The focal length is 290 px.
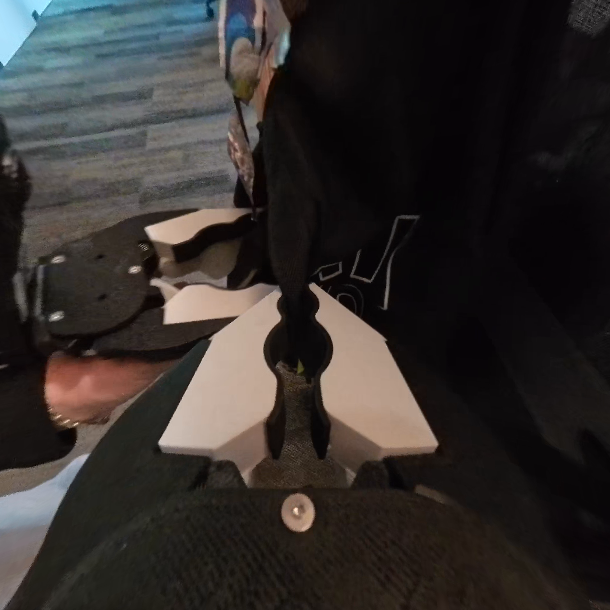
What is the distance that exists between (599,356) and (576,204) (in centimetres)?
11.1

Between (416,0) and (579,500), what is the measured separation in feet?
1.129

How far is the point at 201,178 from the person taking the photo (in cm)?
148.9

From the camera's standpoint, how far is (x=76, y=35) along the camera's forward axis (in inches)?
100.86

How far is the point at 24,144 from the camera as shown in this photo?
1.699 m

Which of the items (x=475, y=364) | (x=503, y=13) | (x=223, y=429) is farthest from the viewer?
(x=475, y=364)

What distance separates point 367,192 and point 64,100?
2833 millimetres

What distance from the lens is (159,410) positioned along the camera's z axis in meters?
0.070

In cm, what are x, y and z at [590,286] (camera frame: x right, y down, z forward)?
(20.9, -1.3, 21.9)

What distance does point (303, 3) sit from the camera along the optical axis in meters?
0.091

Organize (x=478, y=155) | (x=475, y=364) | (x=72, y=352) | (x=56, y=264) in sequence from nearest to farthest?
(x=478, y=155)
(x=72, y=352)
(x=56, y=264)
(x=475, y=364)

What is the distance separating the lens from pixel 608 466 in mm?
215

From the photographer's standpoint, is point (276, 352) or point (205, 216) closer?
point (276, 352)

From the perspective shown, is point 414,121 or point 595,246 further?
point 595,246

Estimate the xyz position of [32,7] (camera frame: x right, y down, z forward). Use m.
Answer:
(-2.597, -2.813, 2.735)

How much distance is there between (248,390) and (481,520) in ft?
0.181

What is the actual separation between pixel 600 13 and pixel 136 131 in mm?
2173

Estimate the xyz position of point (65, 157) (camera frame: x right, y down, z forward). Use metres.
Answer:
(-1.364, -0.833, 1.623)

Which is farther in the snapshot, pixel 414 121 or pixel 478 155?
pixel 478 155

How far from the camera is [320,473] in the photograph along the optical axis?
801 mm

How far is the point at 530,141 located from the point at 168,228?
22.9cm

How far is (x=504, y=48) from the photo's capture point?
92 millimetres

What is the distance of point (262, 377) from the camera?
0.263ft
